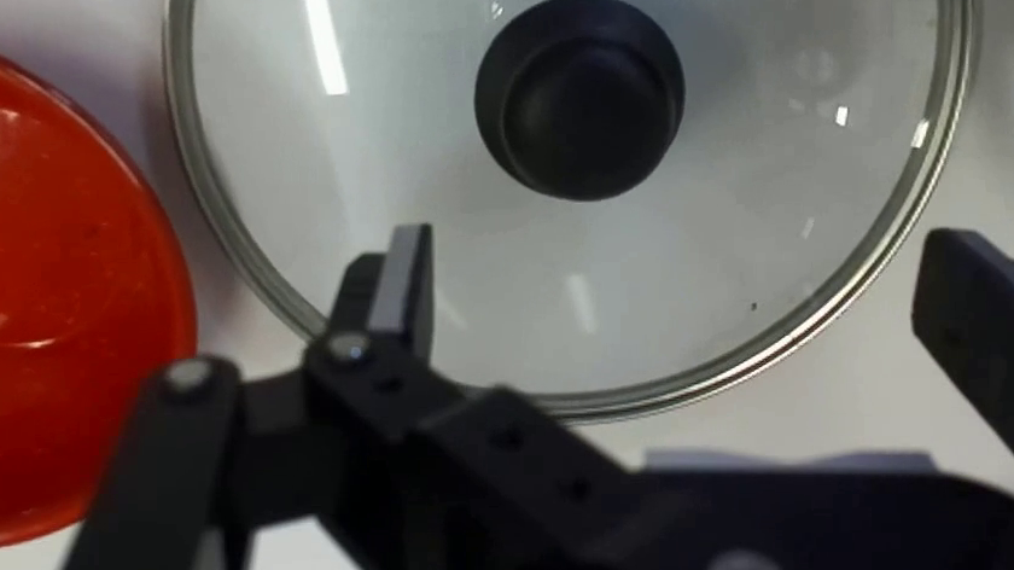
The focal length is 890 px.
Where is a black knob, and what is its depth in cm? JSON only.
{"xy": [582, 91], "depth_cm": 23.1}
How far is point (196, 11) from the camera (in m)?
0.275
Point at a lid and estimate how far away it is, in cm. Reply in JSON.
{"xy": [571, 3], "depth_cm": 24.7}
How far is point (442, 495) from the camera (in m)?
0.094
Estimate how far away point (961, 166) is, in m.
0.304
